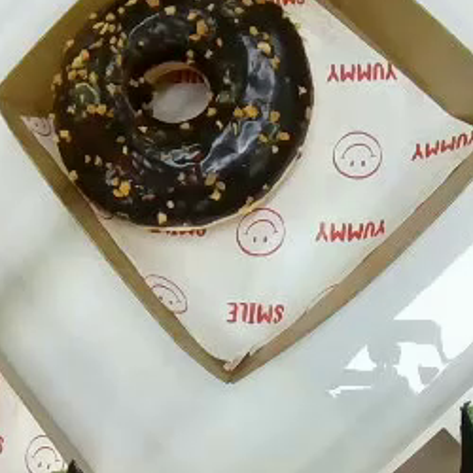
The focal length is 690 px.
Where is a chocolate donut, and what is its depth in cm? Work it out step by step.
Pixel: (201, 169)
Endpoints: (55, 101), (311, 101)
Apparent size = 311 - 55 = 256 px
Real size ≈ 8.8 cm
Distance from the camera = focal length × real size / apparent size = 690 × 8.8 / 256 = 23.7 cm
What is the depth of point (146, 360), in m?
0.249
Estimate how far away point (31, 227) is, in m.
0.267
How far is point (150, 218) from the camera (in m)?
0.229
